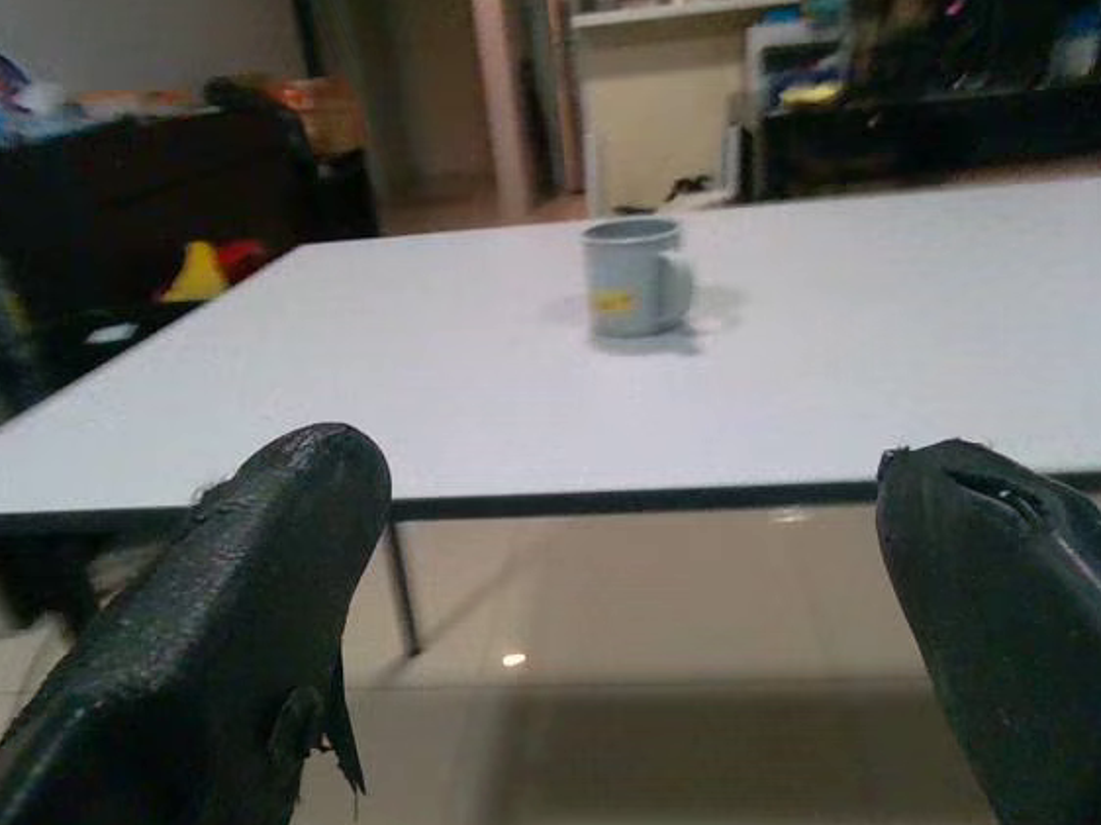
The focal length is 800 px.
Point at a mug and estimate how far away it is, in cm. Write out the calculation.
Position in the image: (639, 281)
Edge pixels: (589, 280), (691, 273)
Apparent span = sqrt((691 - 589)^2 + (280 - 273)^2) = 102 px
True span ≈ 7.8 cm
Depth = focal length * true span / apparent span = 800 * 7.8 / 102 = 61.2 cm
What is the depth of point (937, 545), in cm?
8.4
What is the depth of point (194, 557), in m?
0.066
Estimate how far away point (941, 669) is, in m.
0.084
